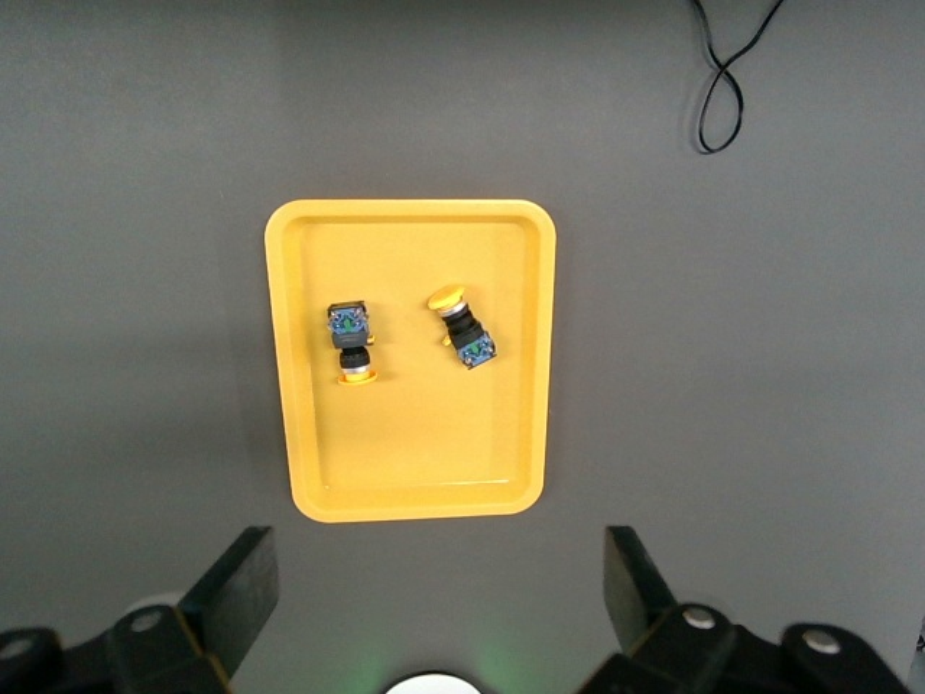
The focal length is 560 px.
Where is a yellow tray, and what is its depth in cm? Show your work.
Location: (438, 440)
Endpoints: (278, 360), (548, 360)
Span in the image = 548 - 278 = 270 px
Real span ≈ 26.4 cm
Depth = focal length × real span / span in the image = 560 × 26.4 / 270 = 54.8 cm
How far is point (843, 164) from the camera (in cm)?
54.9
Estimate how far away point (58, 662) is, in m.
0.10
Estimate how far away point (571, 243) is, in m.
0.55
